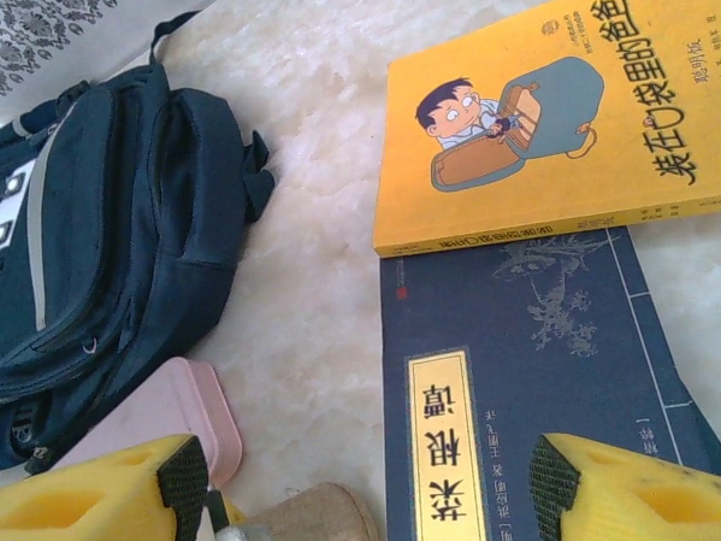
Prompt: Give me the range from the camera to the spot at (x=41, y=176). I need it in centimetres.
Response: I'd say 40.9 cm.

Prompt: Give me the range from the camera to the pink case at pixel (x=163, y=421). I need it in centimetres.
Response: I'd say 30.8 cm.

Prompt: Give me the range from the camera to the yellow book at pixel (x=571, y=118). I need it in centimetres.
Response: I'd say 24.8 cm.

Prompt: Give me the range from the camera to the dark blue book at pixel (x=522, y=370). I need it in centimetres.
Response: I'd say 21.5 cm.

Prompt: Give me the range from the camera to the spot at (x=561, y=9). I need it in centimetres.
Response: I'd say 27.3 cm.

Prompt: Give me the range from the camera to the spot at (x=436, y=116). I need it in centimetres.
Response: I'd say 29.4 cm.

